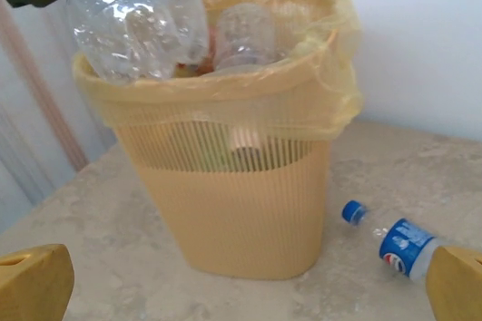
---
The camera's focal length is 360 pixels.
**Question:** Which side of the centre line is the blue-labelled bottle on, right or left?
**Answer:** left

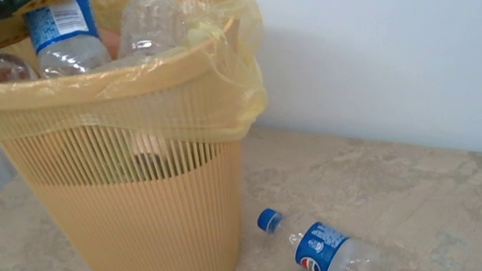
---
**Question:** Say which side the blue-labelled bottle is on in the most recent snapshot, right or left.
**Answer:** right

